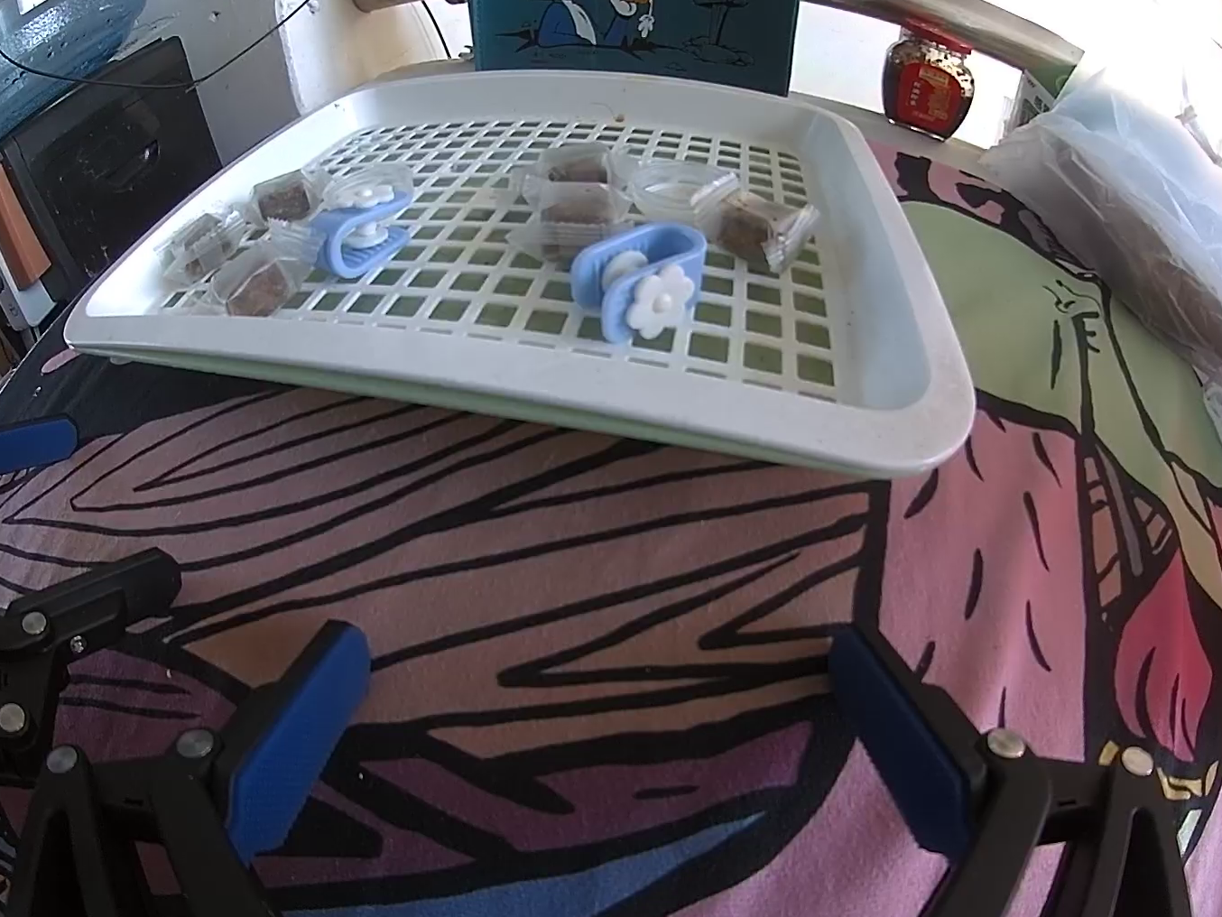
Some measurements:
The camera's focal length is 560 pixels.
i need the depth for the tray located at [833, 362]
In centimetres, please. 15 cm
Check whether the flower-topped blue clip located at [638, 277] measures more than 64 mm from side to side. Nope
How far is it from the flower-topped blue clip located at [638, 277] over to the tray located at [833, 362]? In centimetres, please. 6 cm
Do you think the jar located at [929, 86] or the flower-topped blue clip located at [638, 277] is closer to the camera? The flower-topped blue clip
